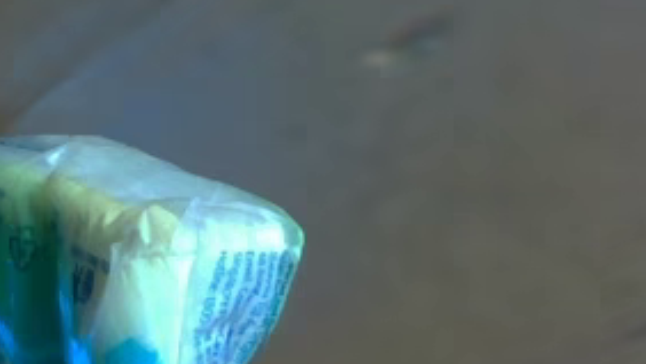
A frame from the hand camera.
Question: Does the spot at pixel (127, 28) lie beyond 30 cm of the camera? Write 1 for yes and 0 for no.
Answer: 0

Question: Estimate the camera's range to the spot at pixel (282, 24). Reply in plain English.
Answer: The depth is 19.0 cm.

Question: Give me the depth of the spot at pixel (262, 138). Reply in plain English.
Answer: I'd say 20.3 cm.

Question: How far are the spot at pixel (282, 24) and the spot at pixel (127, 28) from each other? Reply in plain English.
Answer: Just about 4.3 cm.

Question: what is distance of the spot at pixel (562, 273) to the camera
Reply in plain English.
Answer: The depth is 20.6 cm.

